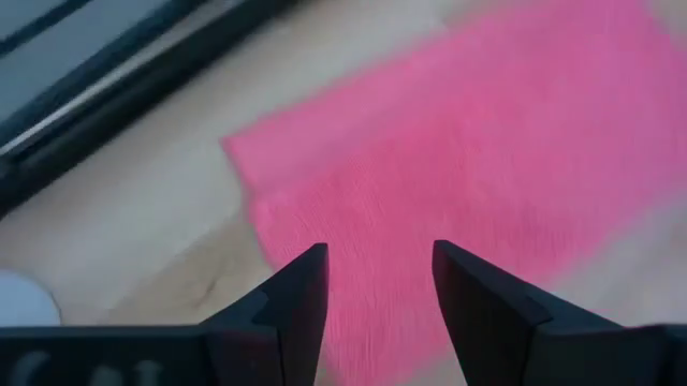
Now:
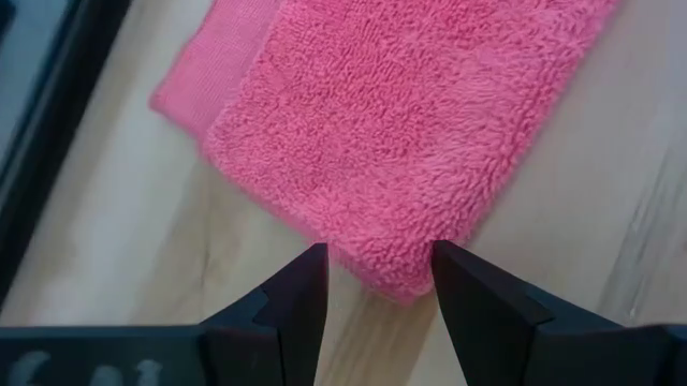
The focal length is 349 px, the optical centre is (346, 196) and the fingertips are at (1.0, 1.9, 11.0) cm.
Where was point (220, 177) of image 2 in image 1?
[251, 232]
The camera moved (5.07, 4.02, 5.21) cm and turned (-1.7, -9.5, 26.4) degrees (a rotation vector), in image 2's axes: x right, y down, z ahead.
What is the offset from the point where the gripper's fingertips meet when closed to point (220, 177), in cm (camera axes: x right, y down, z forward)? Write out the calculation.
Match in image 1: (251, 232)
Lens distortion: small
With the camera's turn undone = (251, 232) rotated by (1.7, 9.5, -26.4) degrees = (332, 246)
Shift in x = 332 − 220 = 112 px
Pixels from centre = 332 − 346 = -14 px
Depth = (focal length × move right − pixels from centre × move ahead) / shift = (349 × 5.07 − (-14) × 5.21) / 112 = (1769.43 − (-72.94)) / 112 = 1842.37 / 112 = 16.4 cm
Right of the camera = (x − centre x) × depth / focal length = (220 − 346) × 16.4 / 349 = -5.9 cm
Down from the camera = (y − centre y) × depth / focal length = (177 − 196) × 16.4 / 349 = -0.9 cm
Offset = (right, down, depth) − fingertips = (-5.9, -0.9, 16.4) − (1.0, 1.9, 11.0) = (-6.9, -2.8, 5.4) cm
Is that point where the fingertips would close? no
